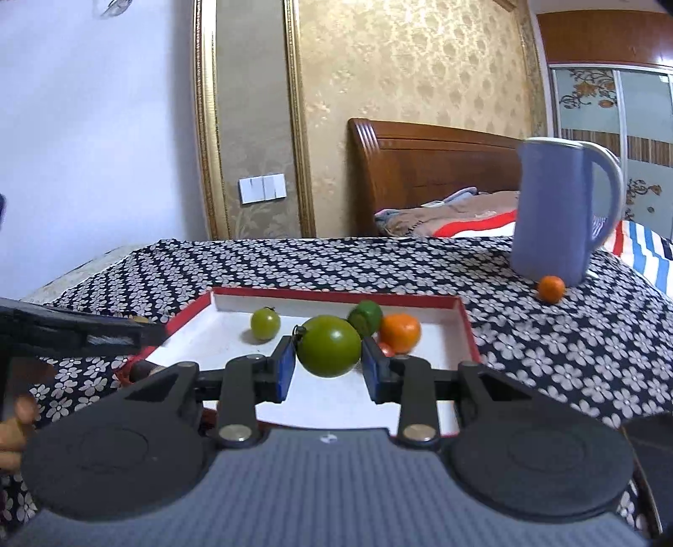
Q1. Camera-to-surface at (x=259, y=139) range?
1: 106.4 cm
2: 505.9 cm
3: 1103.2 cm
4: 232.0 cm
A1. 1

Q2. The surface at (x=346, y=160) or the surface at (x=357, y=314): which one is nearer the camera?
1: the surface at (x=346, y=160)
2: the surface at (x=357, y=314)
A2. 2

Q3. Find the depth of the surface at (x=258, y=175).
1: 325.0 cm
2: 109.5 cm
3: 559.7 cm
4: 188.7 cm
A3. 2

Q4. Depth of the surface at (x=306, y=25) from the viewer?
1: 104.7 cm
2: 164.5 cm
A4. 1

